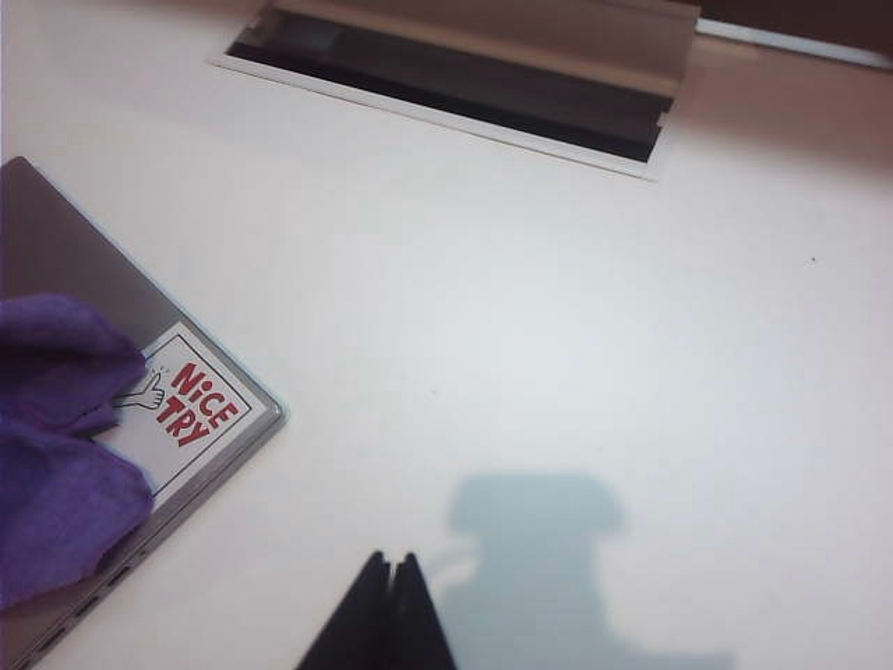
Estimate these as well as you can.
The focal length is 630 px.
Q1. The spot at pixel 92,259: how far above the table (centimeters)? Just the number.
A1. 2.1

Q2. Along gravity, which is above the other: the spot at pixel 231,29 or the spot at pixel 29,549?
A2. spot at pixel 29,549

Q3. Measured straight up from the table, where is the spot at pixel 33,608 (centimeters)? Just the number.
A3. 2.1

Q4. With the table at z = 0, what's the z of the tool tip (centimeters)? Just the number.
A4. 25.5

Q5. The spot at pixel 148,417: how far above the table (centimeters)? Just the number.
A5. 2.1

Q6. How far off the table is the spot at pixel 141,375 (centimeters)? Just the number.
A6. 2.1

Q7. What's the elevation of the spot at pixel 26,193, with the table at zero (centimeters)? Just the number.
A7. 2.1

